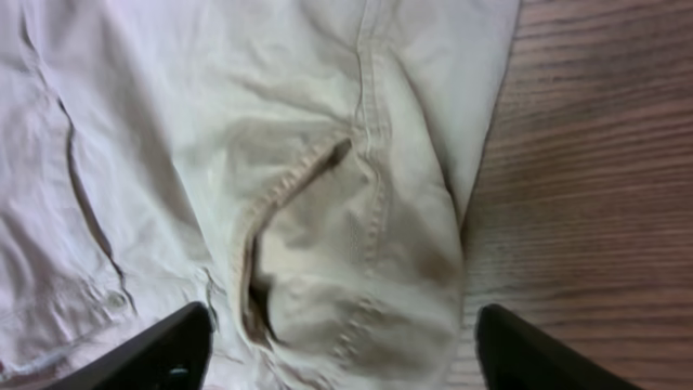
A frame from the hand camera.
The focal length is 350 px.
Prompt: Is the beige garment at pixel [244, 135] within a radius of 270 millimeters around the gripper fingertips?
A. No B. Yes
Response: B.

